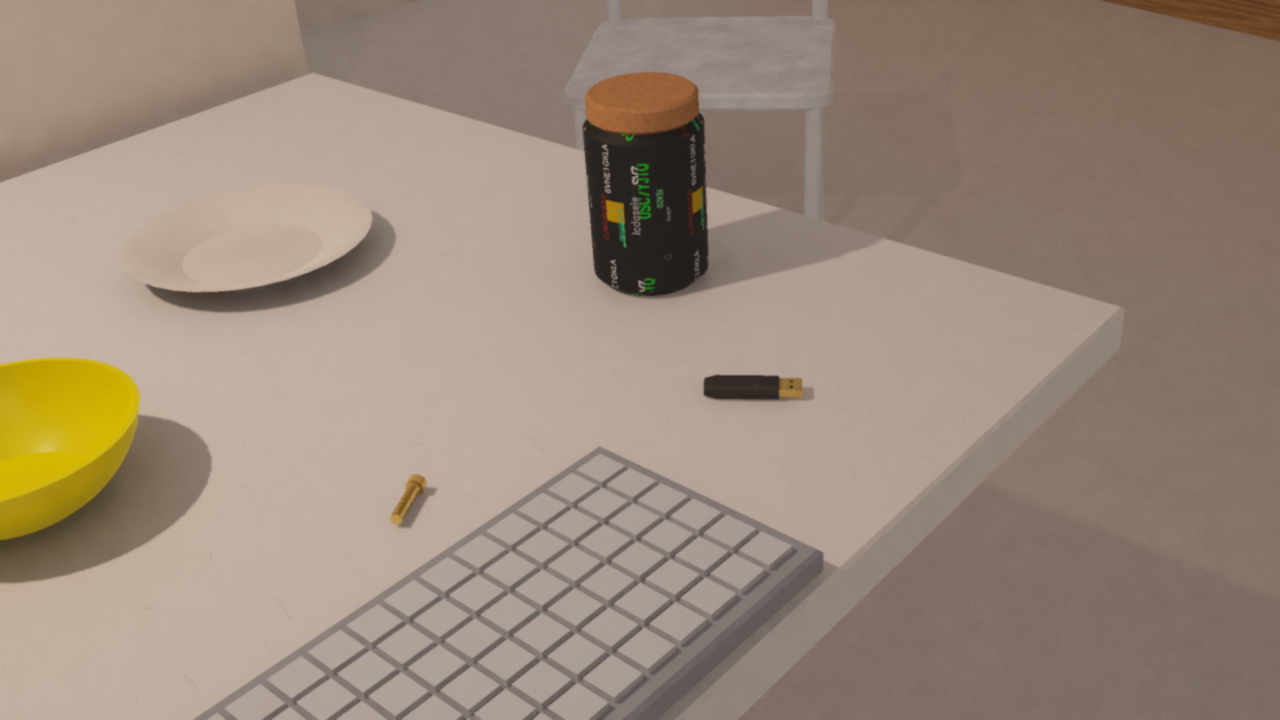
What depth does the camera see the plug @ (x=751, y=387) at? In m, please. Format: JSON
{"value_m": 0.682}

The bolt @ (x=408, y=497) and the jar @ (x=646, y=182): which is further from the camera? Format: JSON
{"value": "jar"}

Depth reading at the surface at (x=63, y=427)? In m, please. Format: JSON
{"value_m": 0.677}

